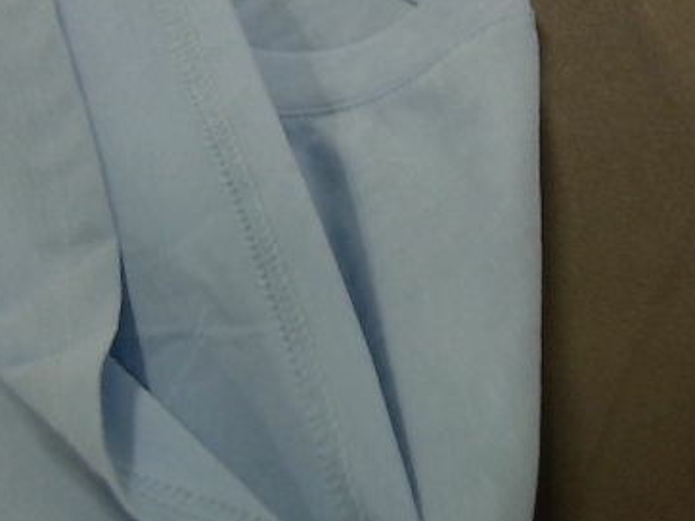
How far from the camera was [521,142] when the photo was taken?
21.1 centimetres

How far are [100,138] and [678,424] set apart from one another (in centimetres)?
16.6

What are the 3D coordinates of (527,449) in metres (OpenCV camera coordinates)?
(0.038, 0.040, 0.183)

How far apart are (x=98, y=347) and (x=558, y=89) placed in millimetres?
133

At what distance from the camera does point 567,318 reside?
0.20 metres

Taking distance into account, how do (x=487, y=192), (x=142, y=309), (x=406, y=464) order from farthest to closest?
(x=142, y=309)
(x=487, y=192)
(x=406, y=464)

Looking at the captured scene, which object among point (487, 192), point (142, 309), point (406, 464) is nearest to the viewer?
point (406, 464)

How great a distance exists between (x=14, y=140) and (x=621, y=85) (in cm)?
16.6

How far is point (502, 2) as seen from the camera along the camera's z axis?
0.724ft

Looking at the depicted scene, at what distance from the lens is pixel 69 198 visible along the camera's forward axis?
0.809 feet

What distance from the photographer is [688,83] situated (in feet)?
0.67

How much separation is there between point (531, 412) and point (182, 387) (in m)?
0.09

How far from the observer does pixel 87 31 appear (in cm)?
25.6

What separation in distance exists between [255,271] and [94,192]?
57 mm

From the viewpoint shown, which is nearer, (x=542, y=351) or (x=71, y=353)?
(x=542, y=351)

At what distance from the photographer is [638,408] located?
0.19 m

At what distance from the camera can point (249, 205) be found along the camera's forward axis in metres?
0.22

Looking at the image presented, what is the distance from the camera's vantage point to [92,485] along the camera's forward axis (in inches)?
8.96

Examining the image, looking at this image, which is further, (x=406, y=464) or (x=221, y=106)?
(x=221, y=106)

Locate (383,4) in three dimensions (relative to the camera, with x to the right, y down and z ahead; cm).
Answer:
(1.0, -6.6, 23.0)

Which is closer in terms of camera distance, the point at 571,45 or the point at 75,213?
the point at 571,45

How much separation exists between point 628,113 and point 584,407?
70 millimetres

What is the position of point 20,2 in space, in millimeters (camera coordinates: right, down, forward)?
(-95, -75, 266)
